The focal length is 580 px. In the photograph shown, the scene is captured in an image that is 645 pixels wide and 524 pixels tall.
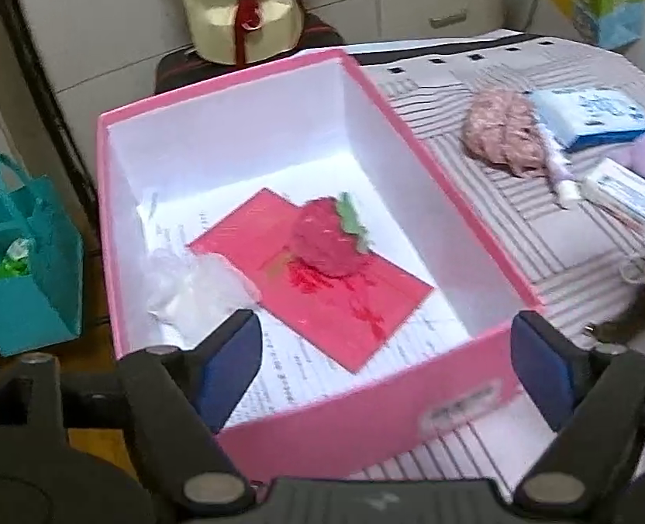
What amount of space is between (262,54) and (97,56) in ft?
1.17

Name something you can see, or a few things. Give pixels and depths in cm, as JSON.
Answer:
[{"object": "teal bag", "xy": [18, 259], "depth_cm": 98.9}, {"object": "small tube pack", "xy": [627, 189], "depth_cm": 43.7}, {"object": "white fluffy pouf", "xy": [189, 286], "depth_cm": 39.1}, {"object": "blue packet", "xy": [592, 112], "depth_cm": 49.7}, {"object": "open pink box", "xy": [344, 410], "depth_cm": 26.3}, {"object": "red envelope", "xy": [367, 305], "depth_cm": 40.8}]

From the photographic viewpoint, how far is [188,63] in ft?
3.21

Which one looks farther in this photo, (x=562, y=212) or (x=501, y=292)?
(x=562, y=212)

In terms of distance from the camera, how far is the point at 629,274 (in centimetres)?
40.5

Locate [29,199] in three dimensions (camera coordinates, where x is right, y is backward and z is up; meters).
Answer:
(-0.607, -1.084, 0.111)

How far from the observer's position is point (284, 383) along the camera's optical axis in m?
0.38

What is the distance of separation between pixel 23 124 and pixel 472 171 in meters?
1.13

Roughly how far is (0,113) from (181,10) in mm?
487

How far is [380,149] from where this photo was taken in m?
0.43

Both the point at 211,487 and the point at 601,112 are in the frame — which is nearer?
the point at 211,487

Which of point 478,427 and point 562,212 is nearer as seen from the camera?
point 478,427

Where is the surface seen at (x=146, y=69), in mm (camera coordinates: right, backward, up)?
(-359, -1073, 373)

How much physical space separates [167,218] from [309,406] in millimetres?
292

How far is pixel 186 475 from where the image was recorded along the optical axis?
67mm

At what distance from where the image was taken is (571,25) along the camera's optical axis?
0.96m

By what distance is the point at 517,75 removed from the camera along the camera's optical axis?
0.60 metres

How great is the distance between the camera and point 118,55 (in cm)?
103.0
